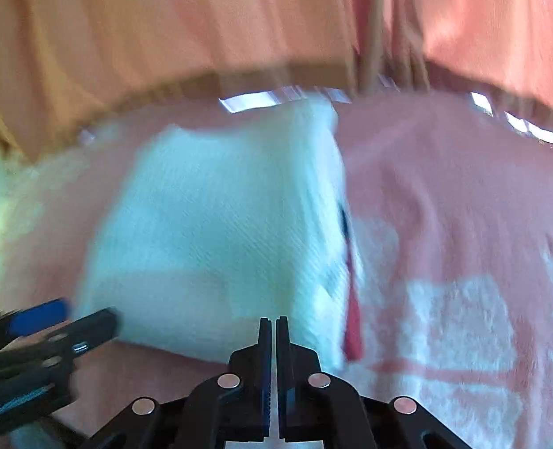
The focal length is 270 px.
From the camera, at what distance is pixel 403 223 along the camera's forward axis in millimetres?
254

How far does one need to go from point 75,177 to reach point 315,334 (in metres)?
0.546

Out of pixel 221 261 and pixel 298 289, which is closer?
pixel 298 289

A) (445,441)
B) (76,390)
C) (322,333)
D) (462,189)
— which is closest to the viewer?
(445,441)

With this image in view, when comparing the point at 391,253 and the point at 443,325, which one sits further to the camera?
the point at 391,253

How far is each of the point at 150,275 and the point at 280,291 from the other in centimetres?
9.7

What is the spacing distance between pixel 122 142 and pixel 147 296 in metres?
0.453

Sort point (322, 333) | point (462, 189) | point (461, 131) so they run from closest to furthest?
point (322, 333) → point (462, 189) → point (461, 131)

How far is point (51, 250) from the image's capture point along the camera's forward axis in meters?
0.308

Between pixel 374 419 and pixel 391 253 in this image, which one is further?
pixel 391 253

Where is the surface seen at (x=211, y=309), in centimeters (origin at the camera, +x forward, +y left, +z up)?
(15.9, 4.1, -5.2)

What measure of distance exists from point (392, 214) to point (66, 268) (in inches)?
15.81

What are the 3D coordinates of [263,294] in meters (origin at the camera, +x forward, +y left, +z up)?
(0.156, 0.007, -0.041)

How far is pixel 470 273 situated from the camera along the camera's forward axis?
0.687 feet

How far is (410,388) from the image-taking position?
0.153 metres

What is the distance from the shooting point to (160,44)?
1.459 feet

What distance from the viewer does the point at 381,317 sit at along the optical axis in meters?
0.194

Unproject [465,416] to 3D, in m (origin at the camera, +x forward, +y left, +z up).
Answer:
(0.128, -0.145, -0.136)

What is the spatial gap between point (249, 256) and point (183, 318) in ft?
0.192

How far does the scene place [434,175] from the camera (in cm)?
29.5

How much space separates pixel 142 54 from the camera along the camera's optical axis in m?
0.456

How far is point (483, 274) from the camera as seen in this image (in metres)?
0.206
